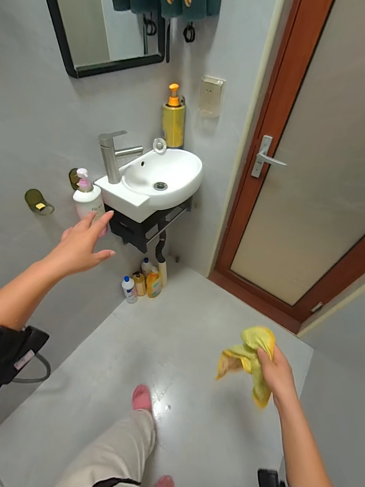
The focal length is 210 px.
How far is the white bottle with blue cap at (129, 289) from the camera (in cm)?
136.2
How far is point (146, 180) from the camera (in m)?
0.822
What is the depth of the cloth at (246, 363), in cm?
52.1
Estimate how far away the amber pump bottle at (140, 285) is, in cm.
140.9
